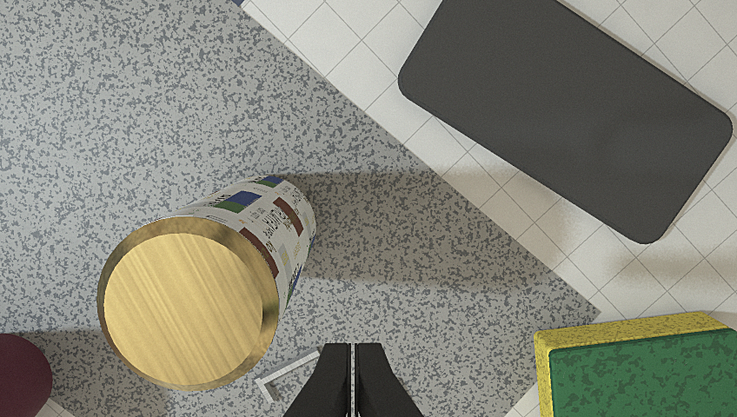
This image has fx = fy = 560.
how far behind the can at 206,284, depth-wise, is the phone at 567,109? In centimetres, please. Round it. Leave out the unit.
12
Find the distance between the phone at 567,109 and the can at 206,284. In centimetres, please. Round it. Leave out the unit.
20
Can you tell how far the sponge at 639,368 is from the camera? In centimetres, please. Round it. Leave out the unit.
27
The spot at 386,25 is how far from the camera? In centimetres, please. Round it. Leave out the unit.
28
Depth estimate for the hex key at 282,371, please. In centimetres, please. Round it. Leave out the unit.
30
